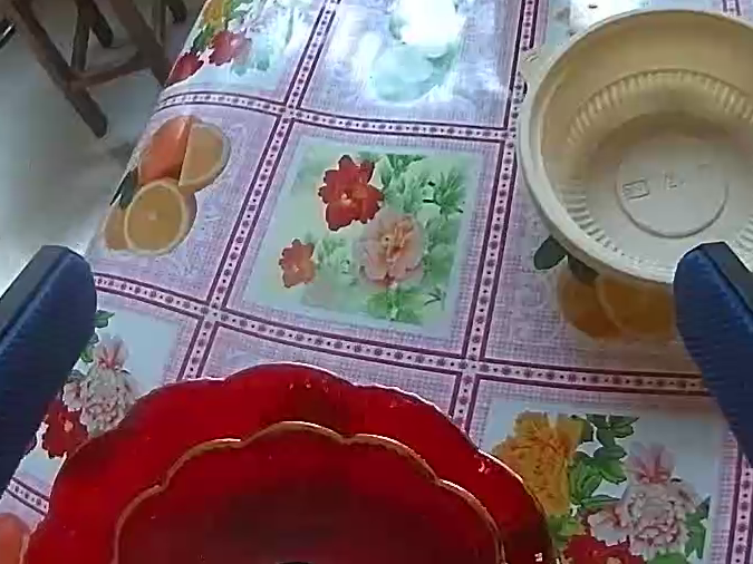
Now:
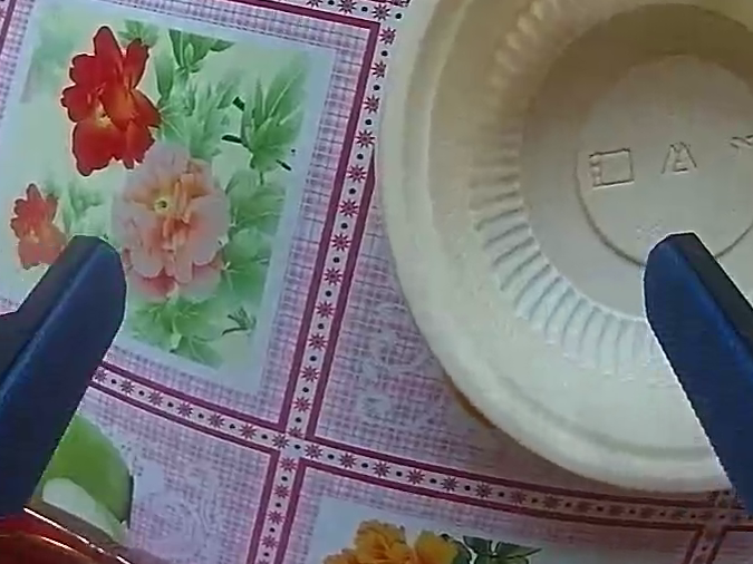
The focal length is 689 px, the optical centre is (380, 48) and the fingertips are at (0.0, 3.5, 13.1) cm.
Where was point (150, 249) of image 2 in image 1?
[378, 263]
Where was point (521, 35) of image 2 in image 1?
[577, 131]
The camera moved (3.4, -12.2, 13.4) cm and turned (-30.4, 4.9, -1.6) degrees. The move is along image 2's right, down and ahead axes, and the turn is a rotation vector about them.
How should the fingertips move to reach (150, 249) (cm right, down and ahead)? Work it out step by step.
Match in image 1: (378, 263)
Lens distortion: large, but it has little effect on this depth
Without the rotation = (378, 263) rotated by (30.4, -4.9, 1.6) degrees = (317, -113)
Disparity in y = -113 - 249 = -362 px
Pixels from centre = -113 - 48 = -161 px
Depth = (focal length * move down - pixels from centre * move ahead) / disparity = (689 * (-12.2) - (-161) * 13.4) / (-362) = (-8405.8 - (-2157.4)) / (-362) = -6248.4 / (-362) = 17.3 cm
Right of the camera: about -6.2 cm
Down from the camera: about 5.4 cm
From the fingertips = (right, down, depth) - fingertips = (-6.2, 5.4, 17.3) - (0.0, 3.5, 13.1) = (-6.2, 1.9, 4.2) cm
Would closing now pinch that exact spot? no
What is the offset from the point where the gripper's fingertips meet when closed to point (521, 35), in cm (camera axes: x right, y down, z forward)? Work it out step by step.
Match in image 1: (577, 131)
Lens distortion: small
Without the rotation = (577, 131) rotated by (30.4, -4.9, 1.6) degrees = (529, -245)
Disparity in y = -245 - 35 = -280 px
Pixels from centre = -245 - 48 = -293 px
Depth = (focal length * move down - pixels from centre * move ahead) / disparity = (689 * (-12.2) - (-293) * 13.4) / (-280) = (-8405.8 - (-3926.2)) / (-280) = -4479.6 / (-280) = 16.0 cm
Right of the camera = (x - centre x) * depth / focal length = (521 - 380) * 16.0 / 689 = 3.3 cm
Down from the camera = (y - centre y) * depth / focal length = (35 - 48) * 16.0 / 689 = -0.3 cm
From the fingertips = (right, down, depth) - fingertips = (3.3, -0.3, 16.0) - (0.0, 3.5, 13.1) = (3.3, -3.8, 2.9) cm
Would closing now pinch that exact spot? no
